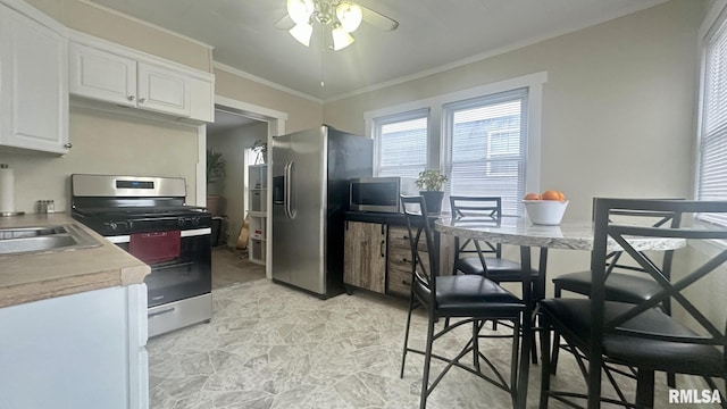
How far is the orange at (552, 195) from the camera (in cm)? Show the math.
Edges: (540, 195), (564, 196)
True size ≈ 11.9 cm
Size in the image = sqrt((564 - 540)^2 + (196 - 195)^2) = 24 px
Focal length ≈ 300 px
Distance from the camera = focal length * true size / size in the image = 300 * 11.9 / 24 = 148.8 cm
